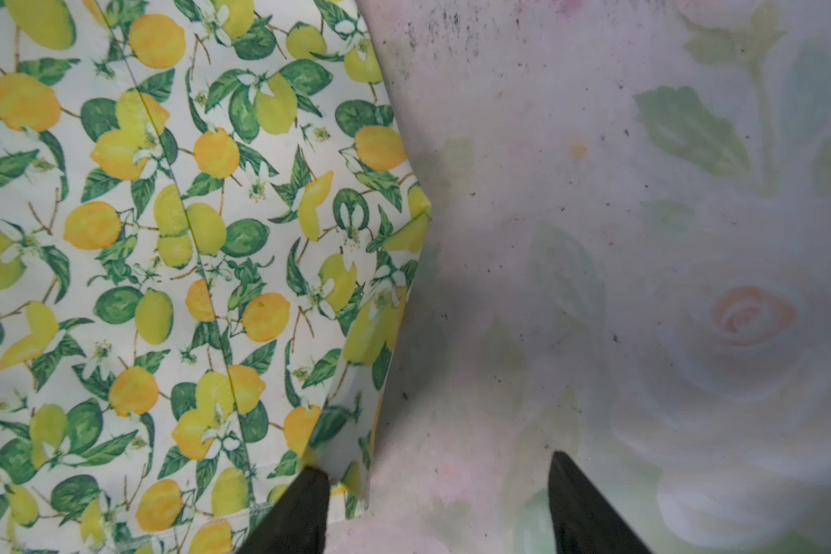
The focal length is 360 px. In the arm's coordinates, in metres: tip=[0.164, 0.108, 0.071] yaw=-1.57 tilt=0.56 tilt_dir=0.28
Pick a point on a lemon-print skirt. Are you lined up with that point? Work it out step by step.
Lemon-print skirt: pixel (173, 204)
Going straight down, the gripper lands at: (455, 395)
Offset right in the picture ≈ -0.134 m
Offset up in the picture ≈ 0.080 m
Picture right, in the arm's axes = (cos(yaw), sin(yaw)) = (cos(-1.57), sin(-1.57)) = (0.001, -1.000)
Picture up, in the arm's axes = (-sin(yaw), cos(yaw)) = (1.000, 0.001)
Move = offset right × picture right + offset up × picture up = -0.134 × (0.001, -1.000) + 0.080 × (1.000, 0.001) = (0.080, 0.134) m
Target = tip + move = (0.164, 0.108) + (0.080, 0.134) = (0.244, 0.242) m
Distance to move = √(0.080² + 0.134²) = 0.156 m
Lined up (within 0.02 m)? 0.156 ≥ 0.02, so no
